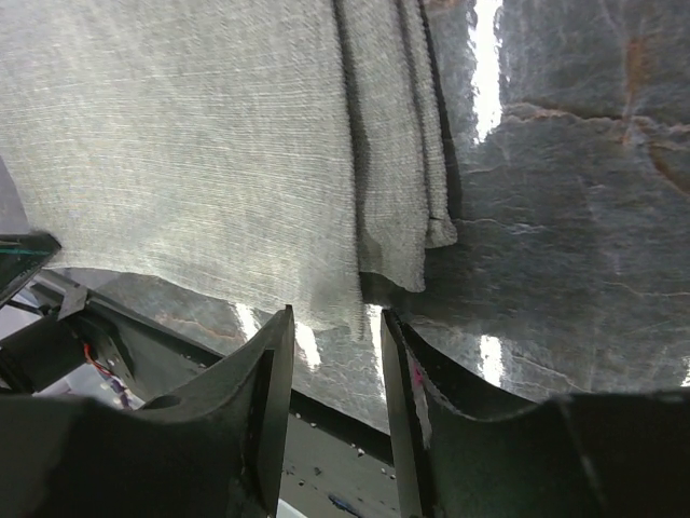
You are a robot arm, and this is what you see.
The z-distance from the camera to the cloth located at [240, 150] is 0.153 meters.
To line up with the cloth, the gripper must shift left.
